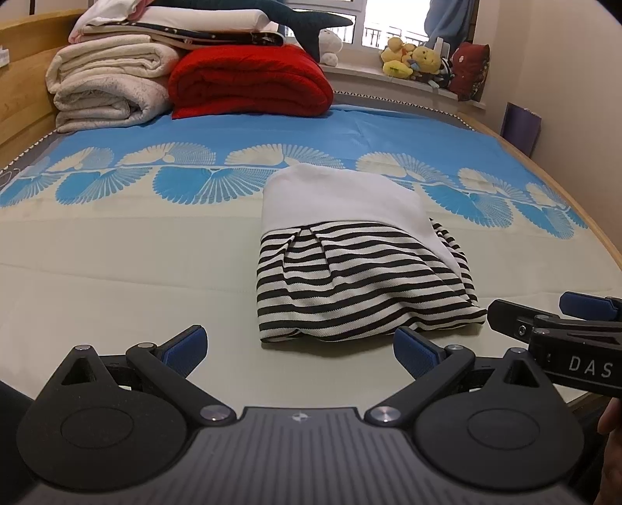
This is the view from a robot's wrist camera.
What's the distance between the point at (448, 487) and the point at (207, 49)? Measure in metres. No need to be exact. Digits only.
1.15

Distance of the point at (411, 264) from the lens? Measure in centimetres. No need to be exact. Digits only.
32

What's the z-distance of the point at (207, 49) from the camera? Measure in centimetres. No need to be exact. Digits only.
79

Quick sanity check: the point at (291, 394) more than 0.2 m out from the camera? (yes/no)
yes

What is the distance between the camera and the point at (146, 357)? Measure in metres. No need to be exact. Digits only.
0.08

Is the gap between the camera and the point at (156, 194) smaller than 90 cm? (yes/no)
yes

